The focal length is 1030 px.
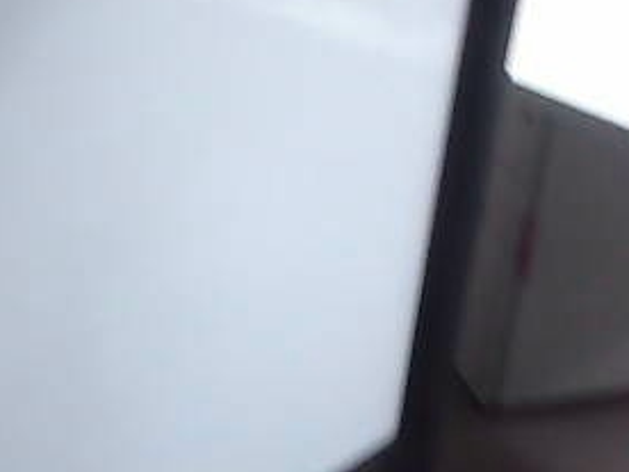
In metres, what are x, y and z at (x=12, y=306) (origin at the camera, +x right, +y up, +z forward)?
(-0.136, -0.032, 0.459)

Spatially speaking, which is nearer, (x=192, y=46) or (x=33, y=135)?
(x=33, y=135)

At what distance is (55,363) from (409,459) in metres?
0.394

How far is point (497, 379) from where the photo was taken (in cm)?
189.6

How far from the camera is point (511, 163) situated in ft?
5.660

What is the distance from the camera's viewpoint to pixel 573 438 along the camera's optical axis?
1872 mm

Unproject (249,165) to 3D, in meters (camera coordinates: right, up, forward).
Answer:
(-0.034, 0.037, 0.542)

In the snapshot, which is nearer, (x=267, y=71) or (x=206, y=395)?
(x=267, y=71)

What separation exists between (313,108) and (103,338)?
0.168 m

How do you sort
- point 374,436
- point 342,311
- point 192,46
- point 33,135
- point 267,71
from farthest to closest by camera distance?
point 374,436 > point 342,311 > point 267,71 > point 192,46 > point 33,135

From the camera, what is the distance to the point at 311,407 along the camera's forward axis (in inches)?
26.83

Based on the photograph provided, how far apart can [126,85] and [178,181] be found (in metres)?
0.066

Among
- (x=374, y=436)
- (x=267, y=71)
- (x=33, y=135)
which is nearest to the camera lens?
(x=33, y=135)

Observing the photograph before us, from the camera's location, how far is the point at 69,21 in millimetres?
423

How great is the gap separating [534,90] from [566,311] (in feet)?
2.262

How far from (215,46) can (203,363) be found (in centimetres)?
18.6

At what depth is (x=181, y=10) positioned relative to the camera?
46.6cm

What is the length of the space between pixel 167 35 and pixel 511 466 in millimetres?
1473

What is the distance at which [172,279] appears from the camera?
1.744 feet

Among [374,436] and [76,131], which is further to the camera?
[374,436]

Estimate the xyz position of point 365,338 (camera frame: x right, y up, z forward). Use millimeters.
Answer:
(34, -69, 702)

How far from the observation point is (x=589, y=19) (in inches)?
58.63

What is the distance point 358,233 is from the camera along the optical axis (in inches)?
25.43
